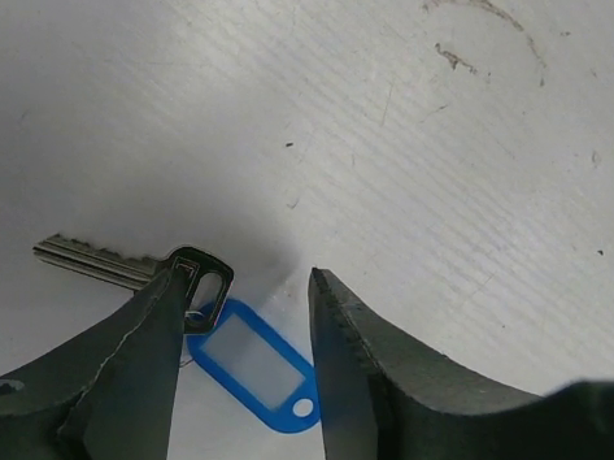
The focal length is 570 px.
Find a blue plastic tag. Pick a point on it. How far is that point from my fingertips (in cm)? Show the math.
Where the fingertips would meet: at (249, 283), depth ≈ 14.9 cm
Blue plastic tag: at (245, 356), depth ≈ 17.0 cm
Forward = object depth - fingertip depth = 17.0 - 14.9 = 2.1 cm
Right of the fingertips ≈ -0.1 cm
Down from the fingertips ≈ 2.5 cm
Straight-line distance = √(forward² + right² + down²) = √(2.1² + (-0.1)² + 2.5²) = 3.3 cm
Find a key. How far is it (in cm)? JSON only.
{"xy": [62, 252], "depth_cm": 15.0}
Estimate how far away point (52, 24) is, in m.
0.13
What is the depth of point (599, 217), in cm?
18.1
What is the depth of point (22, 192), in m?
0.14
